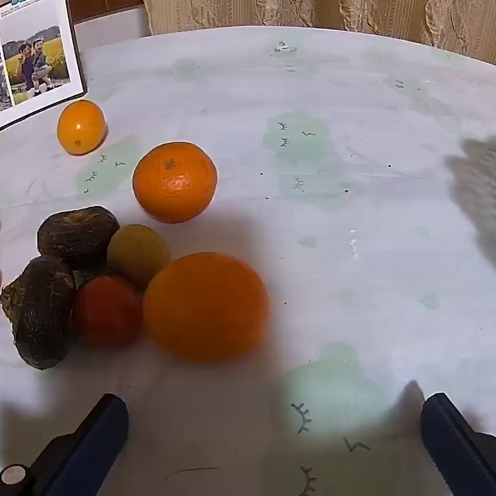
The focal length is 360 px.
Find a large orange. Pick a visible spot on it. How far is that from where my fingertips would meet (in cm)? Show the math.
Where the fingertips would meet: pixel (274, 397), depth ~ 12.9 cm
Large orange: pixel (205, 303), depth ~ 10.6 cm
Forward = object depth - fingertip depth = 10.6 - 12.9 = -2.3 cm
Right of the fingertips ~ -2.1 cm
Down from the fingertips ~ -3.5 cm
Total distance = sqrt(forward**2 + right**2 + down**2) = sqrt((-2.3)**2 + (-2.1)**2 + (-3.5)**2) = 4.7 cm
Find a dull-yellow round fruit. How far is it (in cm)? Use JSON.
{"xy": [136, 253], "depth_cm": 13.2}
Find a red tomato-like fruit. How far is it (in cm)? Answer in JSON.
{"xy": [107, 306], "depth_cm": 11.7}
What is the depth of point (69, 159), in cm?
21.4
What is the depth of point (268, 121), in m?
0.228
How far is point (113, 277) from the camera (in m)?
0.123
